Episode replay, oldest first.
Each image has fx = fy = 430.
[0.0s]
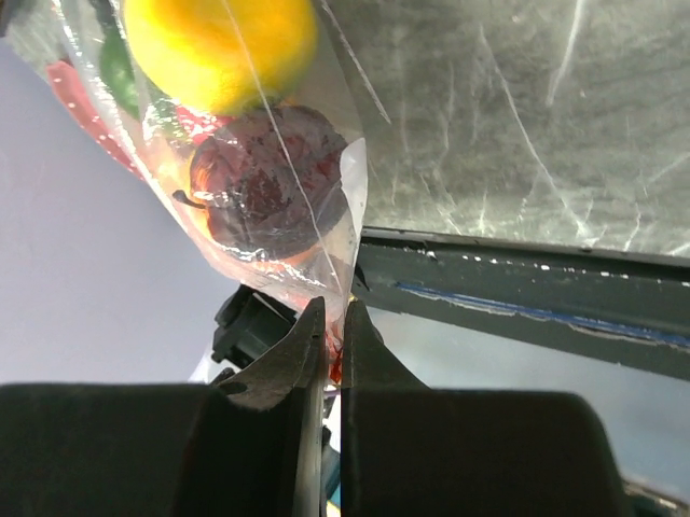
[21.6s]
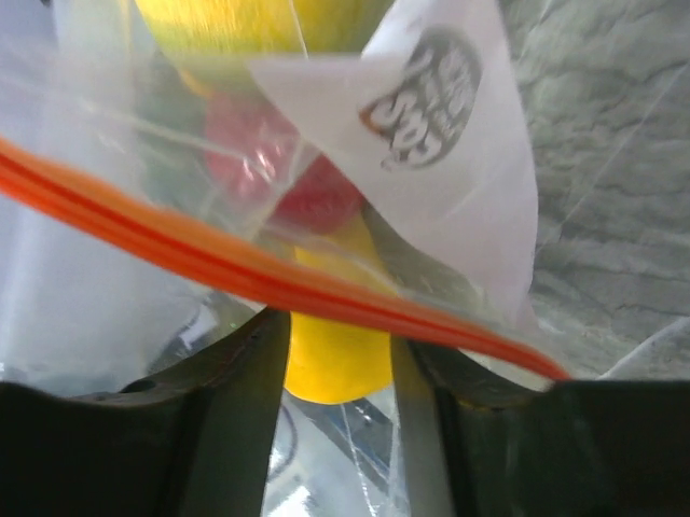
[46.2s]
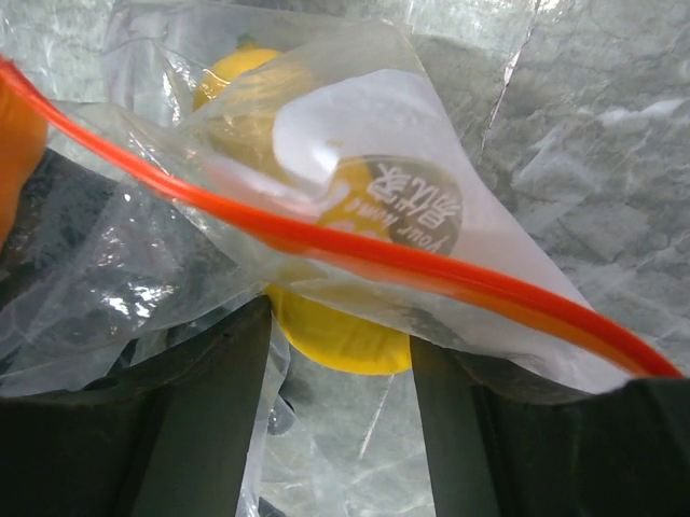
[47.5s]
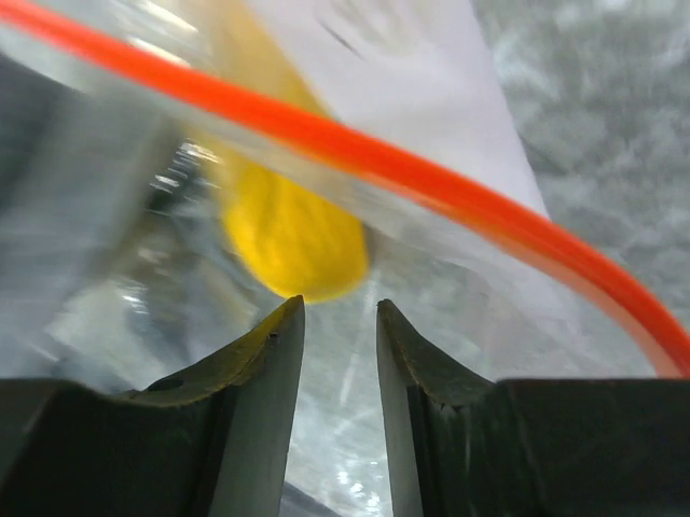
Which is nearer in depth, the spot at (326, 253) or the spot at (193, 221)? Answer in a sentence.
Between the spot at (326, 253) and the spot at (193, 221), the lens is nearest to the spot at (326, 253).

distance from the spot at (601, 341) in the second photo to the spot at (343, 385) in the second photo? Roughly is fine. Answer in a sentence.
The distance separating the spot at (601, 341) in the second photo and the spot at (343, 385) in the second photo is roughly 10 cm.

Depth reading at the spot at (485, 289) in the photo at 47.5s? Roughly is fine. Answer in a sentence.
As far as I can tell, the spot at (485, 289) in the photo at 47.5s is 16 cm from the camera.

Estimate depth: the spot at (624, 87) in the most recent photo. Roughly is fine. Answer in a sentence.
The image puts the spot at (624, 87) in the most recent photo at a depth of 12 cm.

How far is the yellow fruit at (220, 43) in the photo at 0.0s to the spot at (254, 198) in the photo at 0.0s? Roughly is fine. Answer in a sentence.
In the real scene, the yellow fruit at (220, 43) in the photo at 0.0s and the spot at (254, 198) in the photo at 0.0s are separated by 6 cm, point to point.

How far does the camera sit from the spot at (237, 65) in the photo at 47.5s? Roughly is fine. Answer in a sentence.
Looking through the camera, the spot at (237, 65) in the photo at 47.5s is about 16 cm away.

